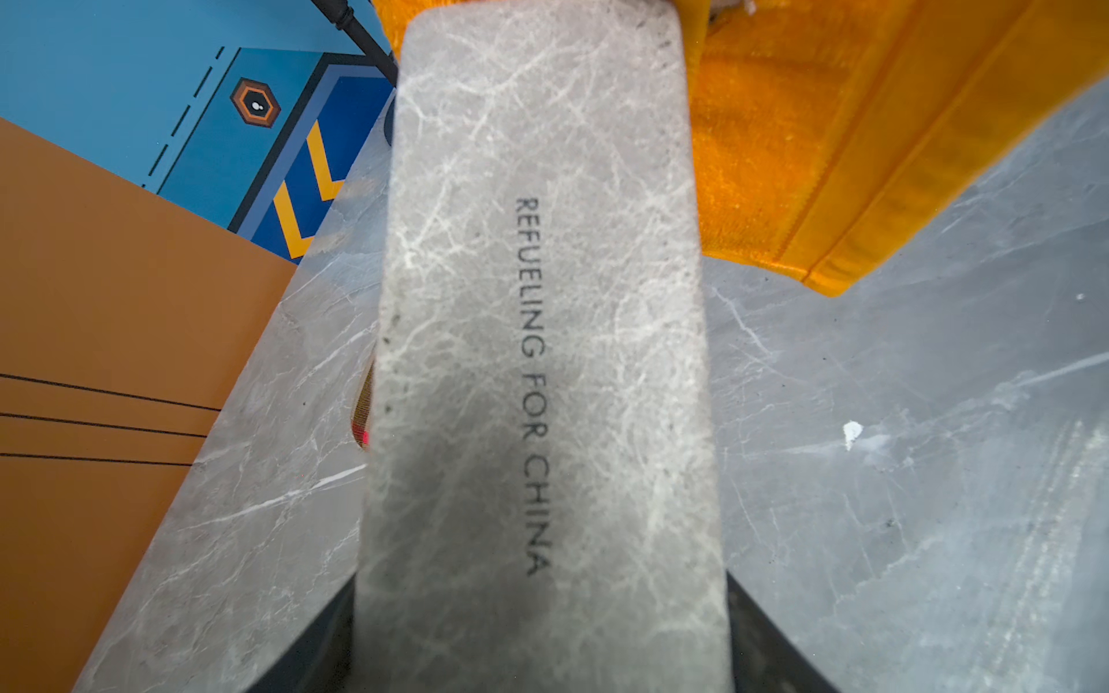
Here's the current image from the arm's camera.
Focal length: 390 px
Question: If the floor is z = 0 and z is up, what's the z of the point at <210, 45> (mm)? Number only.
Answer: 159

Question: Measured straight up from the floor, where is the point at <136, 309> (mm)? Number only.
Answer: 110

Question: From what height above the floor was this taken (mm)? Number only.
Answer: 248

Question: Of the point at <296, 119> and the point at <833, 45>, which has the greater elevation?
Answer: point at <833, 45>

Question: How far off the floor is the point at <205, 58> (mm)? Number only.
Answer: 157

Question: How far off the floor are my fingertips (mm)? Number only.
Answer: 153

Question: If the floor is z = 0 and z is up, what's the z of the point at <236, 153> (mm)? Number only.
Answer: 101

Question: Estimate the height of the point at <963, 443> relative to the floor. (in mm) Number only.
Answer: 0

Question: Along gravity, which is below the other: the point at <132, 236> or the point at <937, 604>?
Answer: point at <937, 604>

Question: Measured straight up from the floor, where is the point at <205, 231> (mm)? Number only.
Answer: 91

